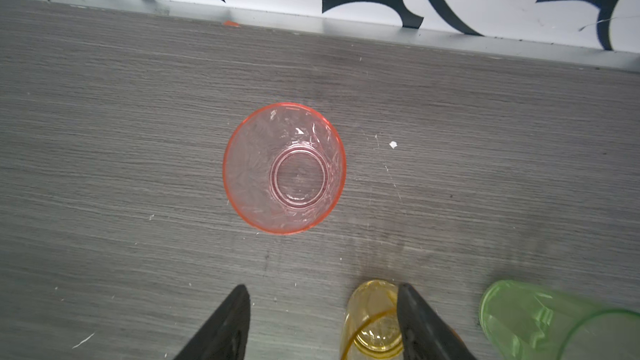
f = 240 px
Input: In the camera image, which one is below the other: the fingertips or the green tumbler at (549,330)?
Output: The green tumbler at (549,330)
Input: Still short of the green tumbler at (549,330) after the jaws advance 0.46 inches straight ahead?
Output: Yes
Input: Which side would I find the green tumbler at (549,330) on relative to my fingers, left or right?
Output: Right
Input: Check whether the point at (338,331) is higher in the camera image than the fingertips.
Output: No
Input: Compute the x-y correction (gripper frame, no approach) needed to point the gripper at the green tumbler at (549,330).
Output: Right: 5.7 inches, down: 2.8 inches
